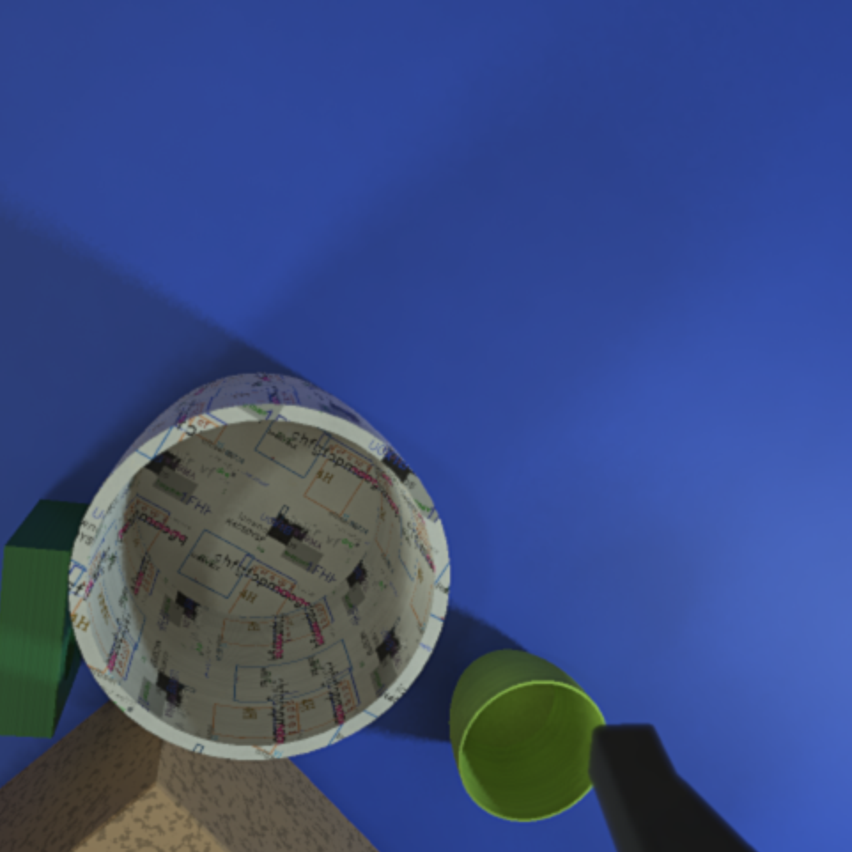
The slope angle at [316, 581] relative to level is 0 deg.
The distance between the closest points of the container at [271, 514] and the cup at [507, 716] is 54 millimetres.
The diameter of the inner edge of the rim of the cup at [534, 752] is 57 millimetres.
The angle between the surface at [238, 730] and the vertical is 1 deg.
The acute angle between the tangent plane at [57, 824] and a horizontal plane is 90 deg.
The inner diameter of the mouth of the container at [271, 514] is 100 millimetres.
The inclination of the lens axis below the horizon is 73 deg.
